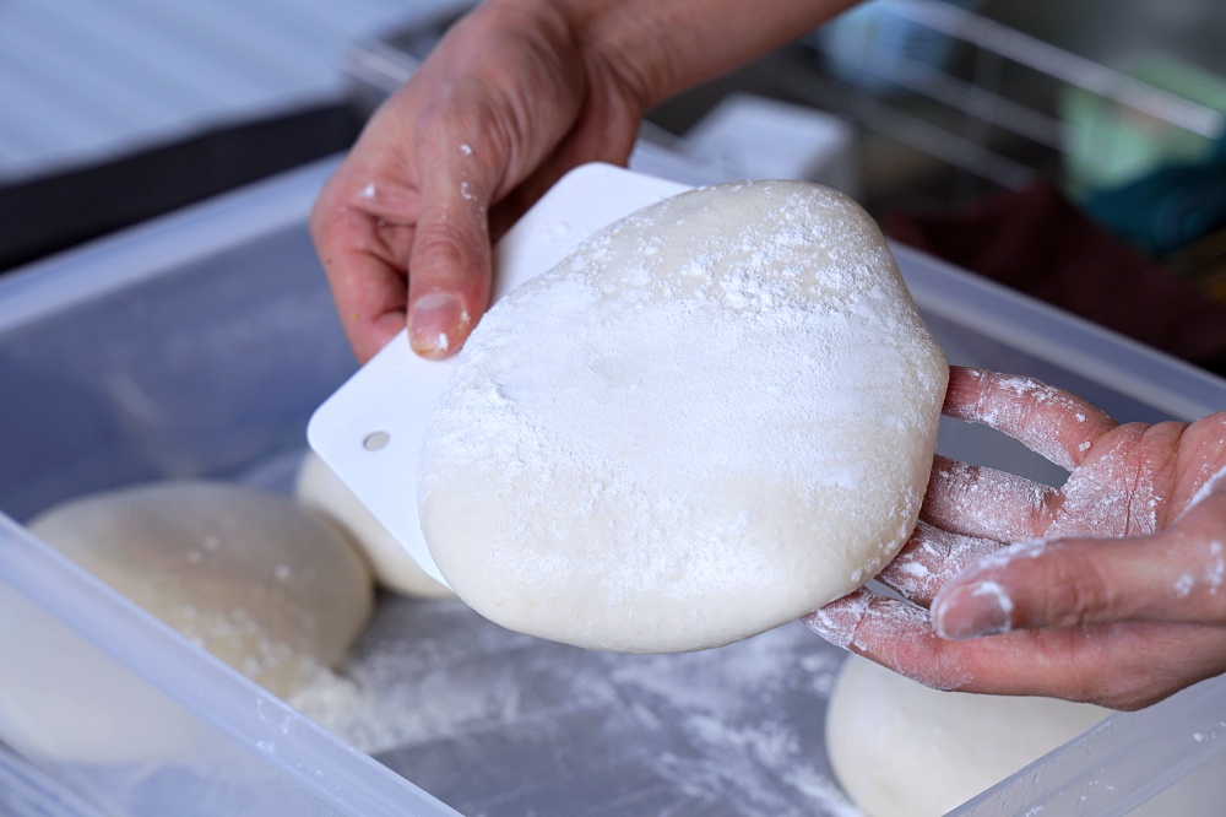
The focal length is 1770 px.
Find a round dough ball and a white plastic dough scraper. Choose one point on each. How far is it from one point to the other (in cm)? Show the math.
Round dough ball: at (687, 425), depth ≈ 48.5 cm
White plastic dough scraper: at (413, 382), depth ≈ 55.8 cm
Offset across the image ≈ 8.4 cm
Depth offset = 55.8 - 48.5 = 7.3 cm
Straight-line distance = √(offset across the image² + depth offset²) = √(8.4² + 7.3²) = 11.1 cm
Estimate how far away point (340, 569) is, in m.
0.669
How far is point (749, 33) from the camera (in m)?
0.707
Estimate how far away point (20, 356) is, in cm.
68.9
